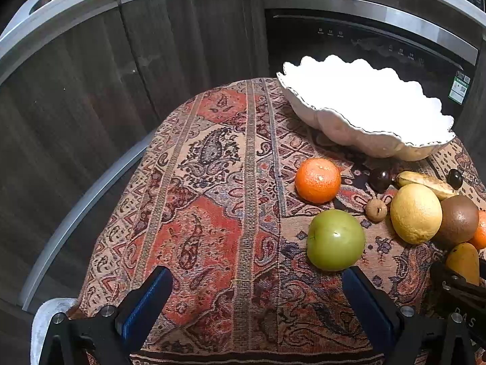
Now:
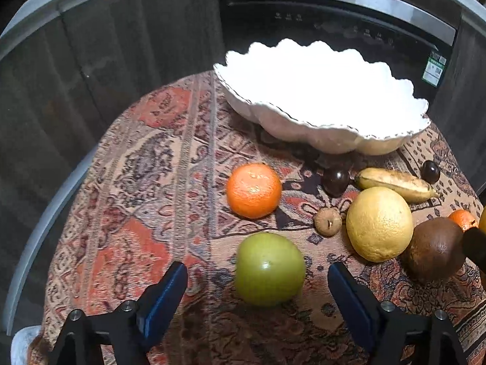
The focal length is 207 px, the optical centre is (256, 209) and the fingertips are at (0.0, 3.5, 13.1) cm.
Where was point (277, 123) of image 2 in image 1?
[337, 127]
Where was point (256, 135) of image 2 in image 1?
[312, 138]
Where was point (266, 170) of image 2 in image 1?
[330, 164]
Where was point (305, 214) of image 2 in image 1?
[357, 204]
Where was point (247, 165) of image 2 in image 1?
[313, 159]
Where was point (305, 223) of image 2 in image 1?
[357, 211]
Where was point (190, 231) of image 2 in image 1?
[261, 210]
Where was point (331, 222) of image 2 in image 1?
[380, 209]
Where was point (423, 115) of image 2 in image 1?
[449, 129]
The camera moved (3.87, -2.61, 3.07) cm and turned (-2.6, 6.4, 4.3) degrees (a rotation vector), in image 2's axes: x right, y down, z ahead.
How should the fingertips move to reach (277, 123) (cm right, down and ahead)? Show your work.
Match in image 1: (337, 127)
Lens distortion: too large to triangulate
Depth by eye: about 16.3 cm
Right of the camera: about 1.8 cm
Down from the camera: about -7.2 cm
From the fingertips = (right, down, depth) - fingertips = (1.8, -7.2, 16.3) - (0.0, 3.5, 13.1) = (1.8, -10.7, 3.2) cm
Between the fingers? no
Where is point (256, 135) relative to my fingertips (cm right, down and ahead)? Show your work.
Match in image 1: (312, 138)
Lens distortion: too large to triangulate
Depth by eye: about 23.5 cm
Right of the camera: about -0.1 cm
Down from the camera: about -8.8 cm
From the fingertips = (right, down, depth) - fingertips = (-0.1, -8.8, 23.5) - (0.0, 3.5, 13.1) = (-0.1, -12.3, 10.4) cm
Between the fingers? no
